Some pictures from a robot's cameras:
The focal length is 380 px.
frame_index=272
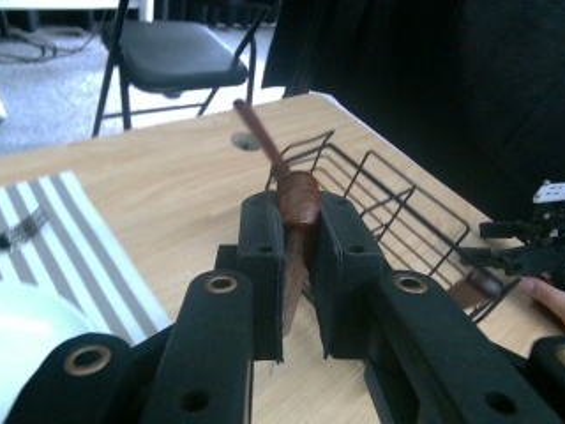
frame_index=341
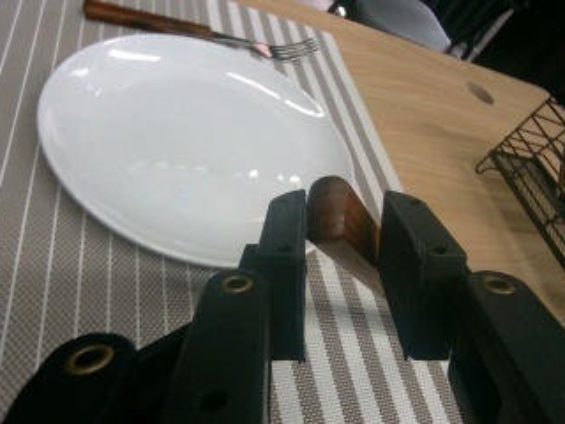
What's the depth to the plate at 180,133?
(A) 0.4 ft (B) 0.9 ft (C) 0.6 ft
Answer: B
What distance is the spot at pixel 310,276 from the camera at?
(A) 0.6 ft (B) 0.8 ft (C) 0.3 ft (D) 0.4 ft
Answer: B
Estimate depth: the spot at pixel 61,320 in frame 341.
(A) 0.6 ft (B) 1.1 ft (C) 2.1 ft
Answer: A
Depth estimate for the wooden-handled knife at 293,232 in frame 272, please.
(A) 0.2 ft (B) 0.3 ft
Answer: B
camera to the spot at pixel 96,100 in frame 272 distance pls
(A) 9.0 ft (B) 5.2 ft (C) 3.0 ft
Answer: B
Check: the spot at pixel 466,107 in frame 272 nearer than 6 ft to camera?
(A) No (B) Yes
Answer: B
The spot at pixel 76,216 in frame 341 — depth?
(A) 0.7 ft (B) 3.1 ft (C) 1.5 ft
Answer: A
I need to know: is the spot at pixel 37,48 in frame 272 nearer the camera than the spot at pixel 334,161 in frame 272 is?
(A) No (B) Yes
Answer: A
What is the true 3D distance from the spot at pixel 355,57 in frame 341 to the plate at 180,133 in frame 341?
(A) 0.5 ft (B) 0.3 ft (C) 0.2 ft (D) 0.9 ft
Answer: D
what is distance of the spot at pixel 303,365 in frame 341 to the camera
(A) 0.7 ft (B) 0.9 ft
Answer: A
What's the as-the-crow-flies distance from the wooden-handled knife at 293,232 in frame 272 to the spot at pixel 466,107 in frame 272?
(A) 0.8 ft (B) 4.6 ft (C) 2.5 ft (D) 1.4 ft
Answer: B
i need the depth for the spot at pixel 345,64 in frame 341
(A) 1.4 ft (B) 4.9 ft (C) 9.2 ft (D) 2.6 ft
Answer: A
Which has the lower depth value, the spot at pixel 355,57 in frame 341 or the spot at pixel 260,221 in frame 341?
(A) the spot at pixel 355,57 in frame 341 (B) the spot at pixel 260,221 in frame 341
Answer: B
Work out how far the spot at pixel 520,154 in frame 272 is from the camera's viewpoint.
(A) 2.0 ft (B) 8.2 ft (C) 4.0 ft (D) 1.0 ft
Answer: C
